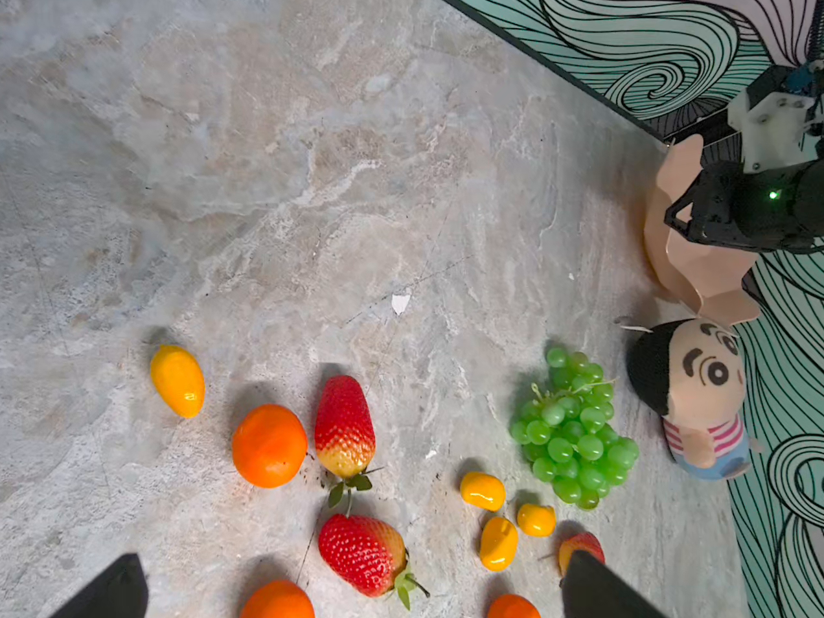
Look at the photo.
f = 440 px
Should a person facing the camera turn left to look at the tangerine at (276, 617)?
no
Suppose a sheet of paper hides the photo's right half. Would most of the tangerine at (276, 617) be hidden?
no
